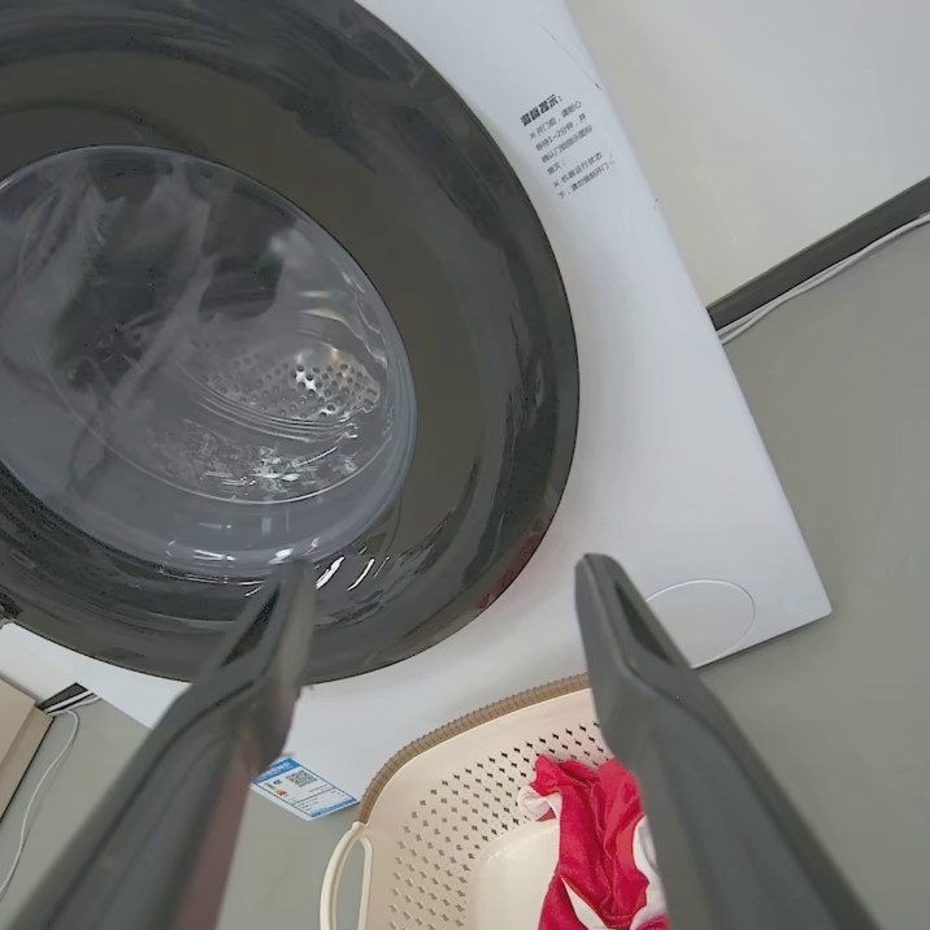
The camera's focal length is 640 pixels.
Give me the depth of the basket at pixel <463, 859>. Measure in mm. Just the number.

606

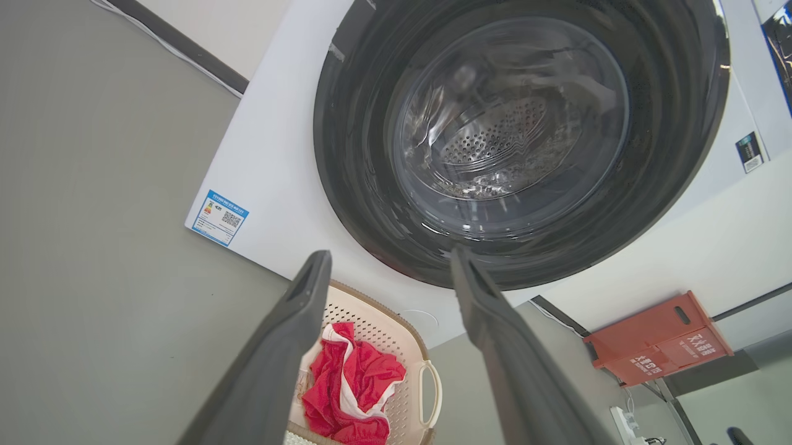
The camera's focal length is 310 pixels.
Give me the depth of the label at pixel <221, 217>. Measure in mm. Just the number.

552

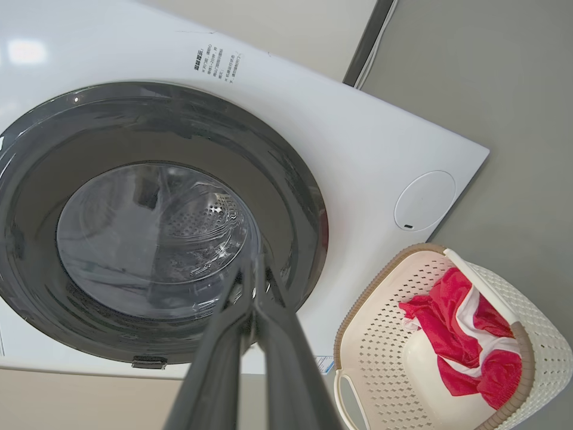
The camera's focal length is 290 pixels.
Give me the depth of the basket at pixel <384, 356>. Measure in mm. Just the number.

558

